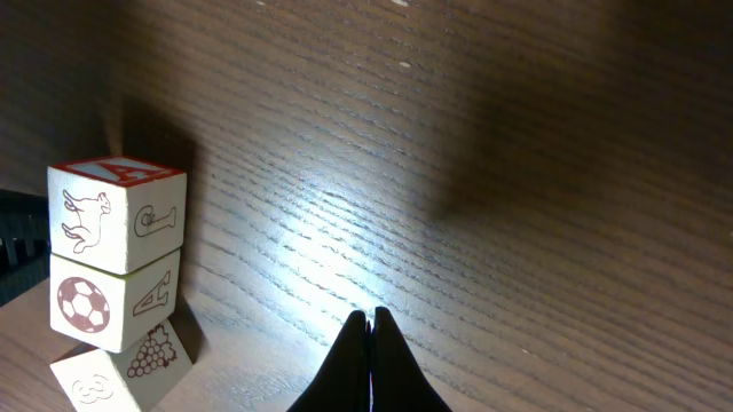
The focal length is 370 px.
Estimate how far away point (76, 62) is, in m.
0.136
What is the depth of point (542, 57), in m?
0.104
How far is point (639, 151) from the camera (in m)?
0.105
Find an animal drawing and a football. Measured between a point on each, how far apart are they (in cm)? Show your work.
Animal drawing: pixel (89, 207), depth ≈ 11.3 cm
Football: pixel (83, 302), depth ≈ 12.2 cm
Difference in the image plane ≈ 3.3 cm
Depth difference = 12.2 − 11.3 = 0.9 cm
Distance = √(difference in the image plane² + depth difference²) = √(3.3² + 0.9²) = 3.4 cm
